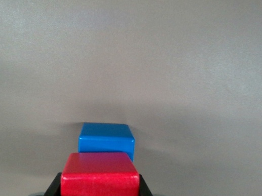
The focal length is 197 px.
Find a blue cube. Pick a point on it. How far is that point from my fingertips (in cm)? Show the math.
Where the fingertips would meet: pixel (101, 184), depth ≈ 16.4 cm
Blue cube: pixel (106, 138), depth ≈ 17.3 cm
Ahead = object depth - fingertip depth = 17.3 - 16.4 = 0.9 cm
Right of the fingertips ≈ 0.3 cm
Down from the fingertips ≈ -3.7 cm
Total distance = sqrt(ahead^2 + right^2 + down^2) = sqrt(0.9^2 + 0.3^2 + (-3.7)^2) = 3.8 cm
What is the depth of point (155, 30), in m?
0.200
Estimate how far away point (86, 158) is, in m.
0.156
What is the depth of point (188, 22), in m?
0.201
